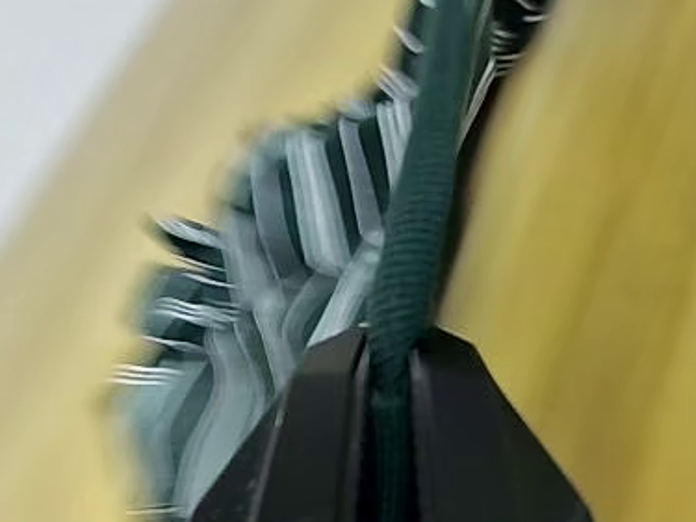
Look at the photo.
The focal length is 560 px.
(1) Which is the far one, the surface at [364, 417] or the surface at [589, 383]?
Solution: The surface at [589, 383].
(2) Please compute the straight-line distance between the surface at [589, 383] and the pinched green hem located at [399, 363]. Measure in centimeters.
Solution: Approximately 12.1 cm.
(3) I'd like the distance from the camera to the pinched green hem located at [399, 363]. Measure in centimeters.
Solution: Approximately 7.8 cm.
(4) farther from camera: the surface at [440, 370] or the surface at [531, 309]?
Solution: The surface at [531, 309].
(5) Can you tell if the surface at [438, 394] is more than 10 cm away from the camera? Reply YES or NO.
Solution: NO.
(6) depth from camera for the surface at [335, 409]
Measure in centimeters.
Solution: Approximately 6.7 cm.
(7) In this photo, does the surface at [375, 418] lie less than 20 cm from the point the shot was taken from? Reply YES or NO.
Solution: YES.
